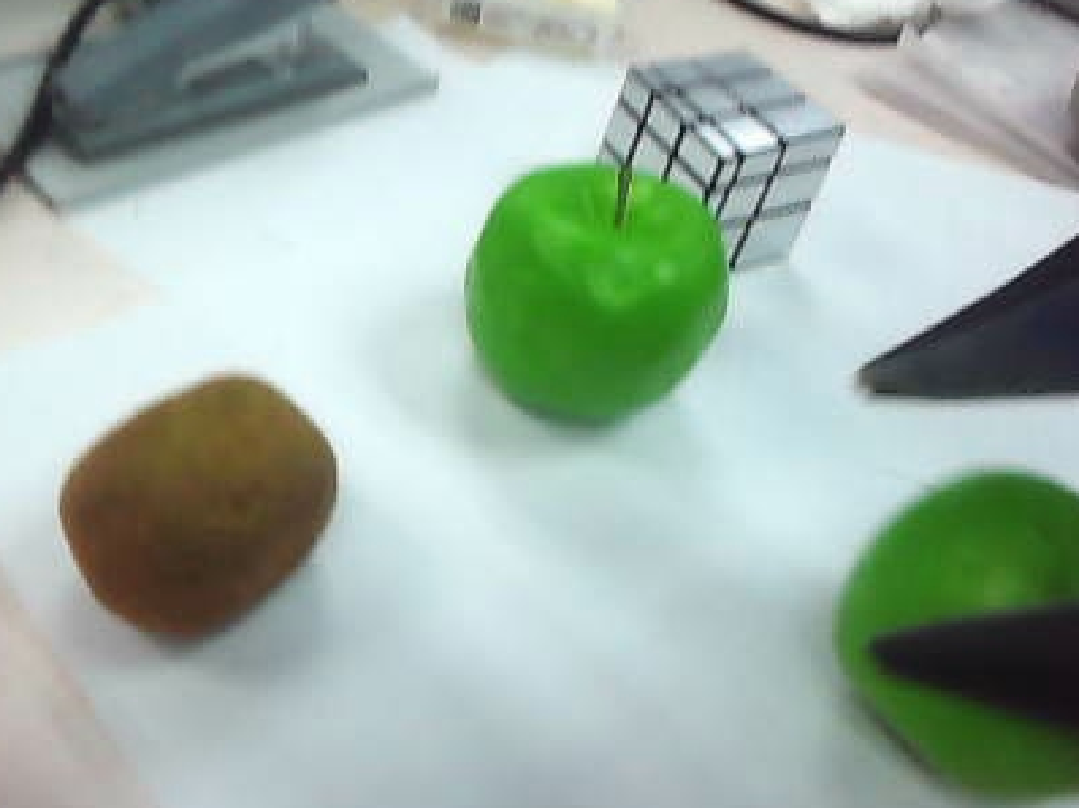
To move the kiwi farther from the middle of the picture, which way would it have to go, left or right?

Left

Making a collage where they overlap and the real depth order is kept, which of the stapler or the kiwi goes in front?

The kiwi

Cropping away the upper part of the picture bit by bit, which of the stapler or the apple is the last to remain?

The apple

Compared with the stapler, does the kiwi need the focus ring turned more toward infinity?

No

Plotting raw top-origin pixel (x, y) centers on a standard y-up chart, which point sits nearer the chart's top, the apple or the kiwi?

The kiwi

Using top-left origin pixel coordinates, which of the kiwi or the stapler has the minimum vertical coordinate?

The stapler

